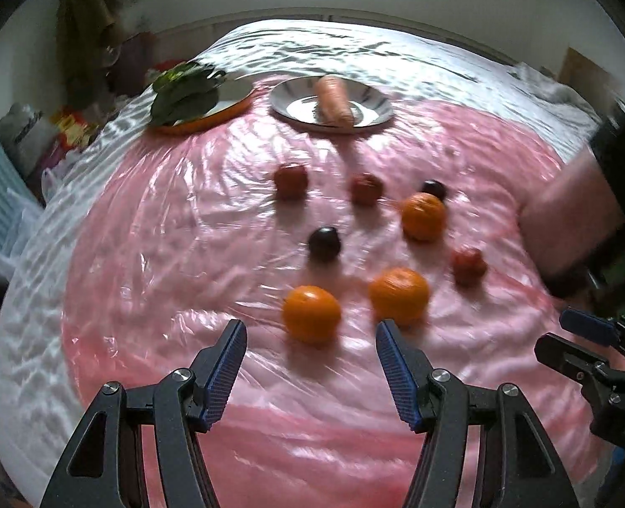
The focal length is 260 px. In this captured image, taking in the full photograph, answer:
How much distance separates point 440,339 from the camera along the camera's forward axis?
169 mm

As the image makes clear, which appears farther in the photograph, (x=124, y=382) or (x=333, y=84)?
(x=333, y=84)

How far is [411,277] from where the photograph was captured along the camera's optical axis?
0.176 meters

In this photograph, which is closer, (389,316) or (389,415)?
(389,415)

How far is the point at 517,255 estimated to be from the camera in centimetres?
22.0

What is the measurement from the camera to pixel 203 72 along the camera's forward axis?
29.4 centimetres

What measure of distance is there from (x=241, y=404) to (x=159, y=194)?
0.215 meters

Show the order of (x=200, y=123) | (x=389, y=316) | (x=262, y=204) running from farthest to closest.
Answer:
1. (x=200, y=123)
2. (x=262, y=204)
3. (x=389, y=316)

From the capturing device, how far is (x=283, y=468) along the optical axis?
117mm

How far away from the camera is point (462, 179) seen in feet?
0.866

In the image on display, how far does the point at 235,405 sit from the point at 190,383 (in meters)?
0.094

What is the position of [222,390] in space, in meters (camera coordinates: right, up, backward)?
(-0.032, -0.048, -0.078)

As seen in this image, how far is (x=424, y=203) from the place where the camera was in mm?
212

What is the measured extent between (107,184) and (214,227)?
0.633 ft

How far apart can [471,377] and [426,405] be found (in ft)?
0.426

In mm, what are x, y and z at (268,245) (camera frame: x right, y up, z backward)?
(-36, 7, -212)

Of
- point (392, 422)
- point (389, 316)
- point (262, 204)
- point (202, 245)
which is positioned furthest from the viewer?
point (262, 204)

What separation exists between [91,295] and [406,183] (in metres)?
0.337

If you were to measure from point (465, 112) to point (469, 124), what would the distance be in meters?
0.056

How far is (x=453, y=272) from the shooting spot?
201 millimetres

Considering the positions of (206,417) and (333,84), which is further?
(333,84)

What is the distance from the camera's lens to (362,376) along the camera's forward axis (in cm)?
16.0

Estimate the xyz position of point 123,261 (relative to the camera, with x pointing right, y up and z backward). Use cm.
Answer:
(-17.3, -0.7, -19.0)
